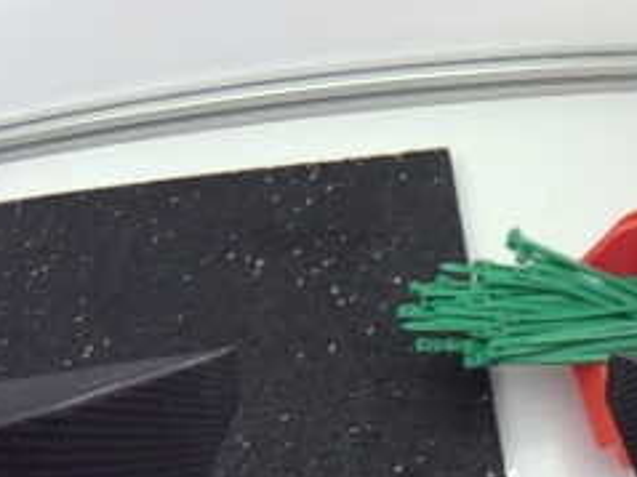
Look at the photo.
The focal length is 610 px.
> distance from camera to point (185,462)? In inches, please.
I'd estimate 4.0 in.
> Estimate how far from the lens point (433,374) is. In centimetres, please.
41.8 cm from the camera.
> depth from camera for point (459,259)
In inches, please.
Maybe 18.6 in.
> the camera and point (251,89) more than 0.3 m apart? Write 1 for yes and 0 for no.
1
